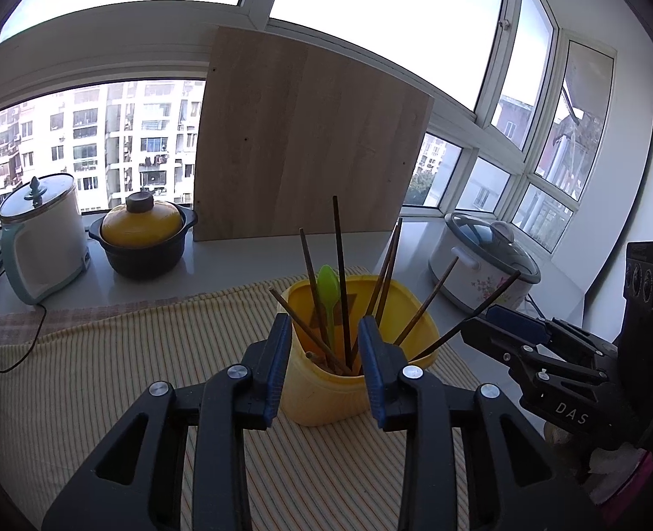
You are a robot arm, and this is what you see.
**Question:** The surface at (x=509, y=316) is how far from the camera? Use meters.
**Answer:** 0.168m.

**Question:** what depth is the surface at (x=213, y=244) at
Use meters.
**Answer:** 0.491m.

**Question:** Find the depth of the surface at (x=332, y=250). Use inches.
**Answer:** 23.2in.

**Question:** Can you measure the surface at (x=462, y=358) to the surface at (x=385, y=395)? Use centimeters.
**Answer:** 42.3cm.

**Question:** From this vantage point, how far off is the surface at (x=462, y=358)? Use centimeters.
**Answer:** 40.7cm.

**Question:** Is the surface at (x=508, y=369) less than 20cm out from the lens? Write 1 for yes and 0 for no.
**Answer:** 0

